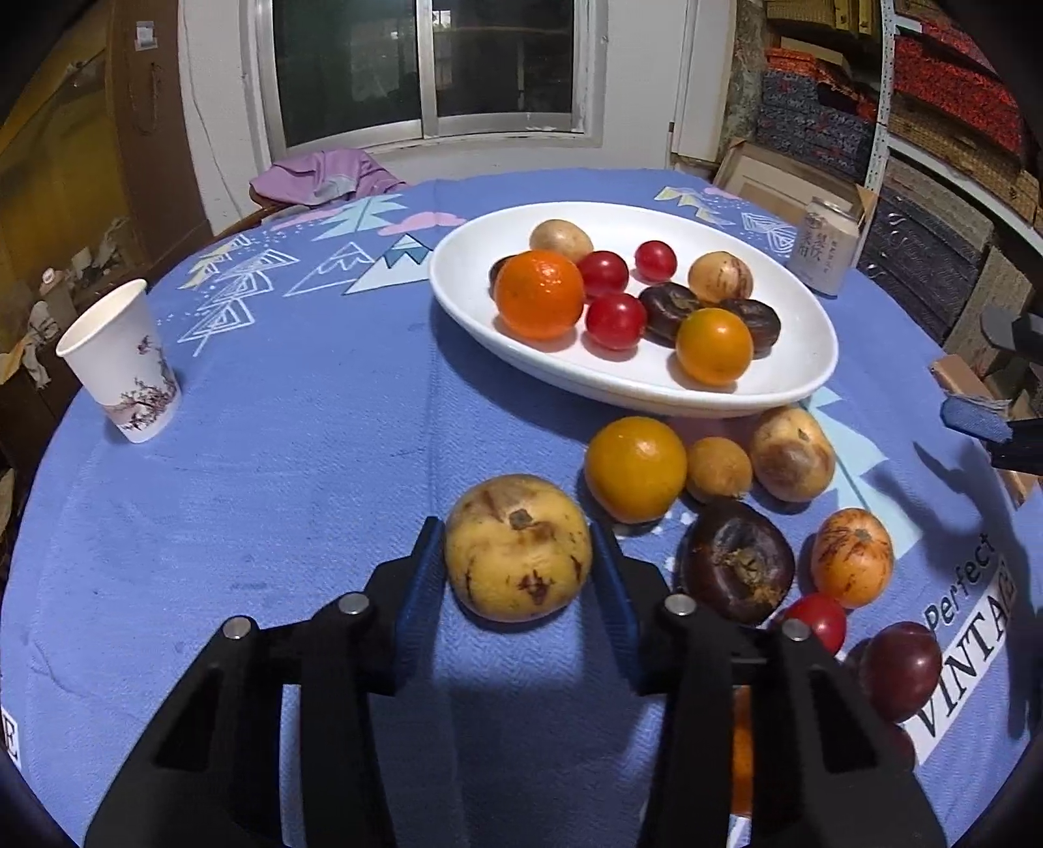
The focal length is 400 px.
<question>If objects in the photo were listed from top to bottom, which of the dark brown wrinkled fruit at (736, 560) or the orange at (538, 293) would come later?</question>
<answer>the dark brown wrinkled fruit</answer>
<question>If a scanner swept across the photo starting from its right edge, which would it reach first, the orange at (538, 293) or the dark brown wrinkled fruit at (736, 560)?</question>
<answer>the dark brown wrinkled fruit</answer>
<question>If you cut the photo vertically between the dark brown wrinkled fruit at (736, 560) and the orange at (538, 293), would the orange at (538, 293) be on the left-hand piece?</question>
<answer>yes</answer>
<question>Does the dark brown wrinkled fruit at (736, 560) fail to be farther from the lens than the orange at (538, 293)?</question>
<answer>yes</answer>
